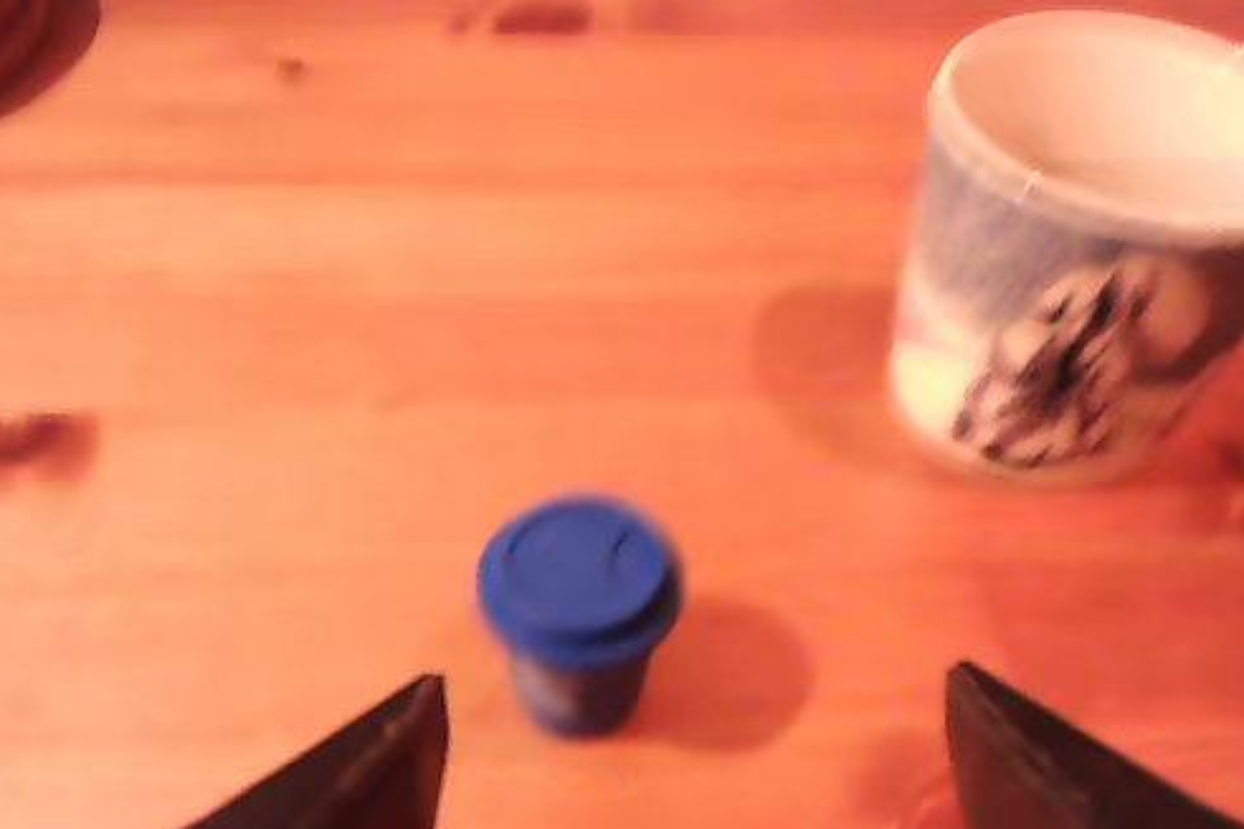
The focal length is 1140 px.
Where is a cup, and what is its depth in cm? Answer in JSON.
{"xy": [1108, 237], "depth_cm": 21.8}
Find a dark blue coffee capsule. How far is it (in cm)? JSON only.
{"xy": [581, 607], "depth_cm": 17.6}
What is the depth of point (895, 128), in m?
0.342
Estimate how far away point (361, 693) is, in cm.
20.9
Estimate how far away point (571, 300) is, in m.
0.284
